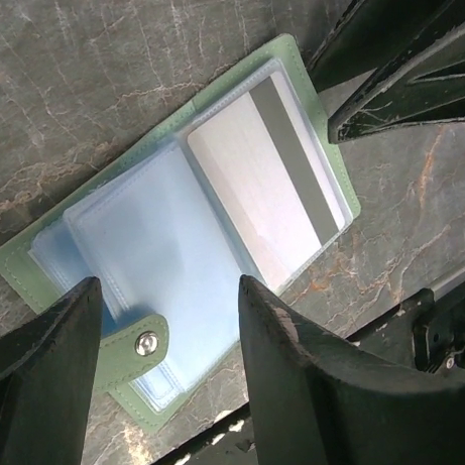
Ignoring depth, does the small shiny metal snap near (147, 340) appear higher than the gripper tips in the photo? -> No.
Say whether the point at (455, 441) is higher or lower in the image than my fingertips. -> Lower.
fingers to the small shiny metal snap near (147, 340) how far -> 3.4 cm.
